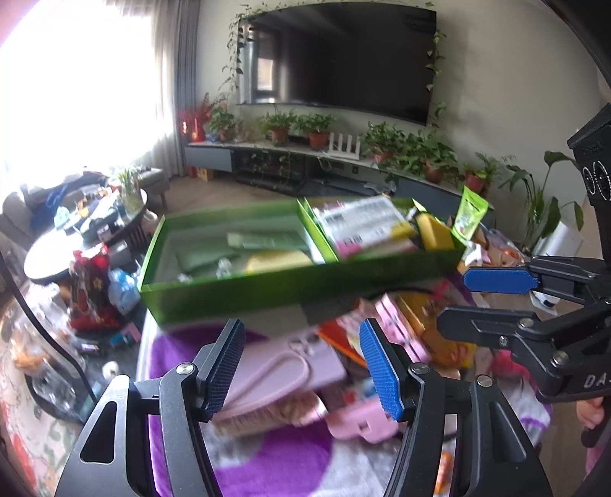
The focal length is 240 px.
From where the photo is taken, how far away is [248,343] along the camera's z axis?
28.2 cm

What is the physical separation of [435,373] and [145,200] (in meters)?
1.187

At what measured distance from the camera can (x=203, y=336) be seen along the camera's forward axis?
11.19 inches

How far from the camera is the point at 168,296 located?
261 millimetres

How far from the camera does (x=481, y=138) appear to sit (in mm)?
1100

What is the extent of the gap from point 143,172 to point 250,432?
1.985 m

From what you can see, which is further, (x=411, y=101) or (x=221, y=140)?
(x=221, y=140)

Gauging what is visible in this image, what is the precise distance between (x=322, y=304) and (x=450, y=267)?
0.267 m

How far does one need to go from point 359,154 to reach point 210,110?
1.512 meters

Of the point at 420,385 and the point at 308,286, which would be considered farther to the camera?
the point at 308,286

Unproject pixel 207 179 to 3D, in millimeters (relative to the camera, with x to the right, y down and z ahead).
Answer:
(-1009, -854, 2215)

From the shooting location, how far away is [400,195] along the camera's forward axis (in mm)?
1408

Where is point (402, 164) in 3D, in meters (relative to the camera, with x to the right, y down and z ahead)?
(0.624, -0.614, 1.317)

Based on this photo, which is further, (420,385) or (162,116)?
(162,116)

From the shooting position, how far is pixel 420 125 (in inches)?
50.16

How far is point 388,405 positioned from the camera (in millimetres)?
67

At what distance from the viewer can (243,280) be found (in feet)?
0.930
